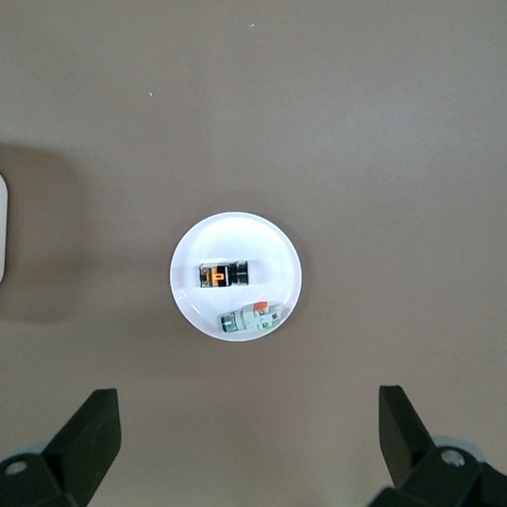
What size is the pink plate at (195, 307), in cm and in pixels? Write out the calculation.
Real size ≈ 18.4 cm
Edges: (170, 276), (302, 276)
Size in the image = 302 - 170 = 132 px
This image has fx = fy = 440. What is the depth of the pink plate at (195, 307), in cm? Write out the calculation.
Distance from the camera = focal length * real size / size in the image = 440 * 18.4 / 132 = 61.3 cm
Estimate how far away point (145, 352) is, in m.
0.65
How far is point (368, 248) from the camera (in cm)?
62.5
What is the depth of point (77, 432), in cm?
12.0
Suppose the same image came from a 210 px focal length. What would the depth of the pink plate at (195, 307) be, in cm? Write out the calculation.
Distance from the camera = focal length * real size / size in the image = 210 * 18.4 / 132 = 29.3 cm
